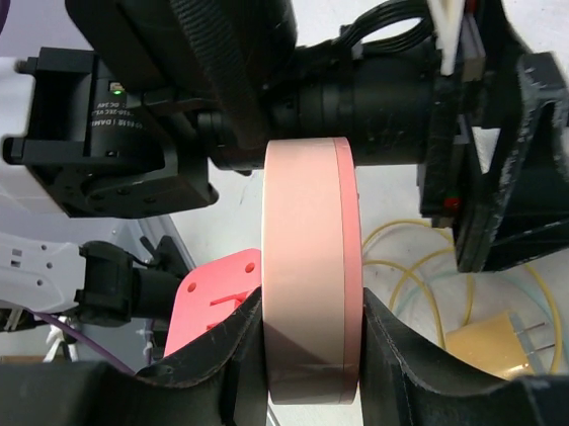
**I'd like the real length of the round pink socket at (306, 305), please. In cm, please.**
About 8.5 centimetres

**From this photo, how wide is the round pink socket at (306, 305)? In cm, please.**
About 2.7 centimetres

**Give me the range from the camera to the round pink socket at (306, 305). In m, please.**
About 0.108 metres

